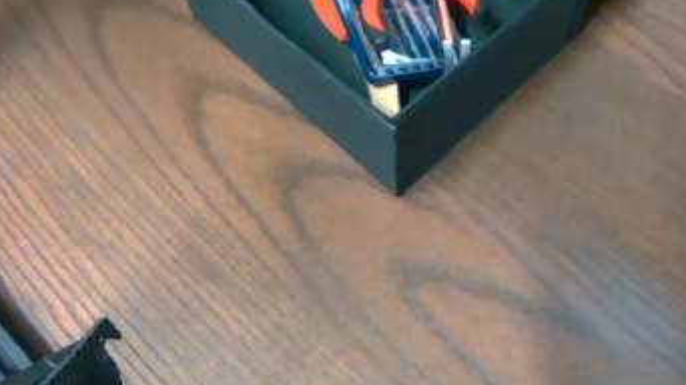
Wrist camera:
1. whats closer to the camera pixel x=670, y=37 or pixel x=628, y=307
A) pixel x=628, y=307
B) pixel x=670, y=37
A
2. please estimate depth for the blue tool pack seen at x=408, y=37
A) 0.225 m
B) 0.415 m
B
3. In this image, is pixel x=3, y=85 over 1 m away from the camera?
A) Yes
B) No
B
4. dist the blue tool pack seen at x=408, y=37 to pixel x=41, y=223?
A) 0.157 m
B) 0.389 m
C) 0.248 m
C
5. Please report the distance between the lens and pixel x=247, y=41.
A) 0.411 m
B) 1.932 m
C) 4.186 m
D) 0.892 m
A
6. Checking: how far is pixel x=293, y=95 from my camera right now?
A) 0.417 m
B) 0.251 m
A
